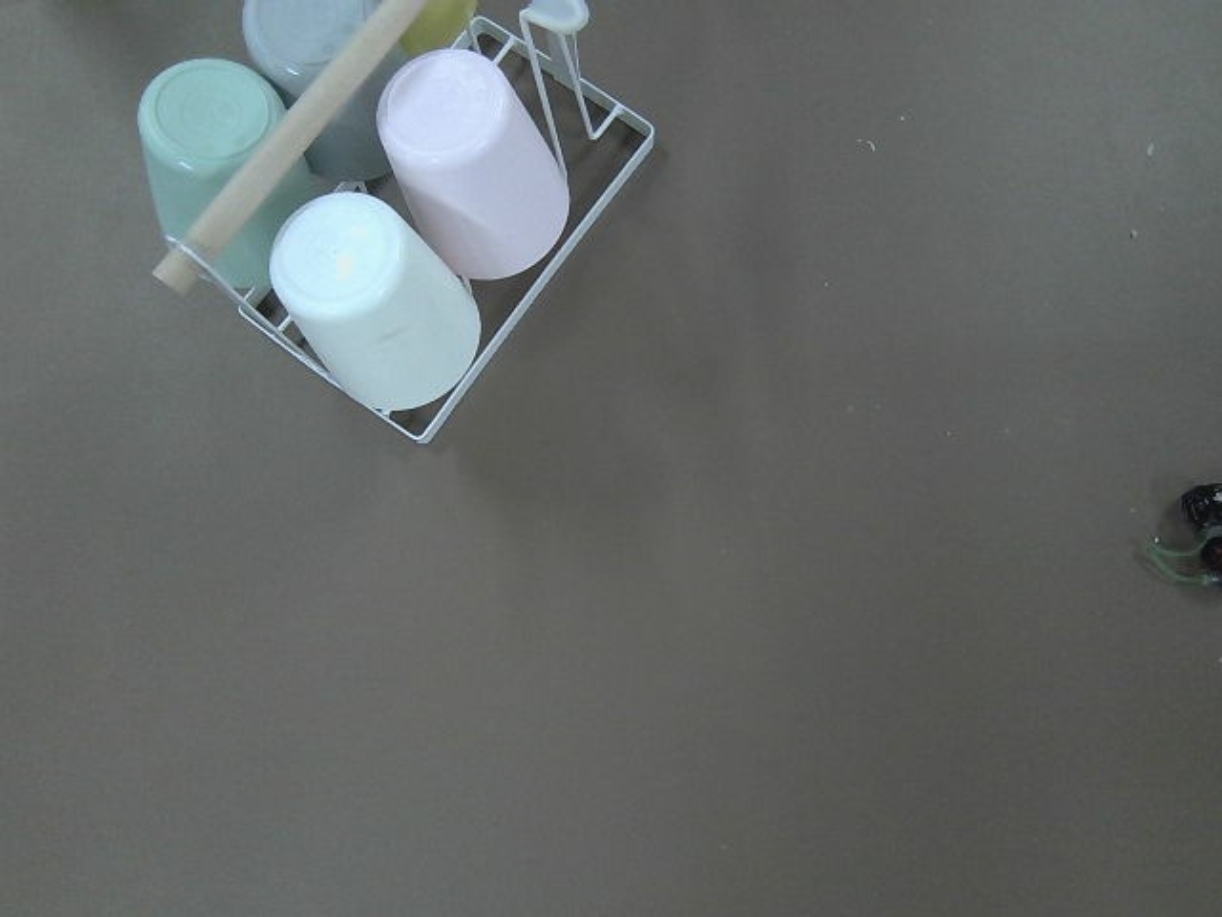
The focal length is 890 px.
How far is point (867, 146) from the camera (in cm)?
52.1
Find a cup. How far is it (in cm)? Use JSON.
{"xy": [485, 191], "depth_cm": 37.4}
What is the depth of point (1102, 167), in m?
0.52
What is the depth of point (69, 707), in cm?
47.3
